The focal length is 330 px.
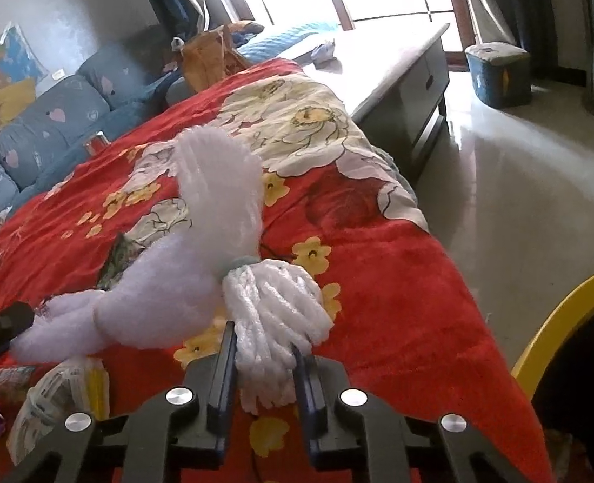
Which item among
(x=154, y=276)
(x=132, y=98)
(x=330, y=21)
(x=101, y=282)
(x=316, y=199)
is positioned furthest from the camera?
(x=132, y=98)

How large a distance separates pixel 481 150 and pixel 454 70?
2.918 ft

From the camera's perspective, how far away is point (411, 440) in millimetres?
67

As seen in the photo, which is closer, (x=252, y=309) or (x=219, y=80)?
(x=252, y=309)

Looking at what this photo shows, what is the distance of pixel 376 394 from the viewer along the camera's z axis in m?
0.109

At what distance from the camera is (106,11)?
216.4 centimetres

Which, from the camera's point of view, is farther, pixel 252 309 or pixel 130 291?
pixel 130 291

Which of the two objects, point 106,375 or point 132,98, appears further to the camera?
point 132,98

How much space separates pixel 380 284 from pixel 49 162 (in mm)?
2538

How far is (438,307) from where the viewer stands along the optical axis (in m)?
0.128

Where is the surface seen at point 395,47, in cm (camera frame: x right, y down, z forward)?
(33.5, -62.7, 91.5)

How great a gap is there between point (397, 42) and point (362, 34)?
288 millimetres

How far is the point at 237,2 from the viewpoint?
2.071 metres

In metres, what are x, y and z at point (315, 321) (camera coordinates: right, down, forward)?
(0.006, 0.026, 0.107)

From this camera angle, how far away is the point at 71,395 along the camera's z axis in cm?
12.6

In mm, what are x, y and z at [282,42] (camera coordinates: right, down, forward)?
(-52, -1014, 1474)

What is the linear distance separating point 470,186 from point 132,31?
312.9 cm

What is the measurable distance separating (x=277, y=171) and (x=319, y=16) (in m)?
2.349

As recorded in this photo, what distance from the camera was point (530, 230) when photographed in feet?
2.538

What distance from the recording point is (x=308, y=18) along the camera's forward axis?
1936mm

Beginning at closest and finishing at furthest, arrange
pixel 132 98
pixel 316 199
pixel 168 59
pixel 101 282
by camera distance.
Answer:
1. pixel 316 199
2. pixel 101 282
3. pixel 132 98
4. pixel 168 59

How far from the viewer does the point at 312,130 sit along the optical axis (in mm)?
254

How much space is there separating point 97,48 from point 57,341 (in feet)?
10.640
